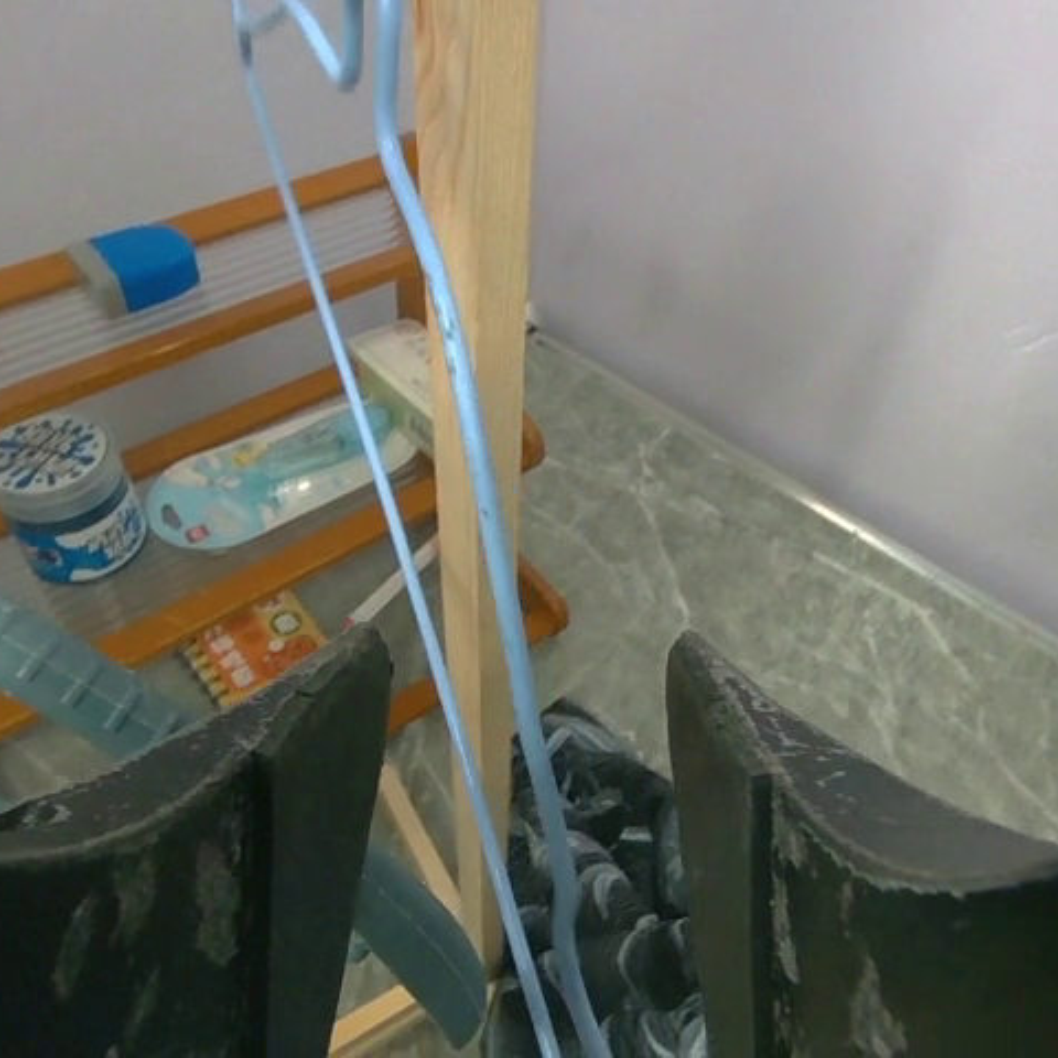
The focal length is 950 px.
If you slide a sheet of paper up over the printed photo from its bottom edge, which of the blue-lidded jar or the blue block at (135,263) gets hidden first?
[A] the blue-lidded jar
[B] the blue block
[A] the blue-lidded jar
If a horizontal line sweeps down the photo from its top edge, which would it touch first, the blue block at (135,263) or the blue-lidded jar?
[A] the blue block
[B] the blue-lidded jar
[A] the blue block
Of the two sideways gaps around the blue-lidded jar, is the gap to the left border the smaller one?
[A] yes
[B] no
[A] yes
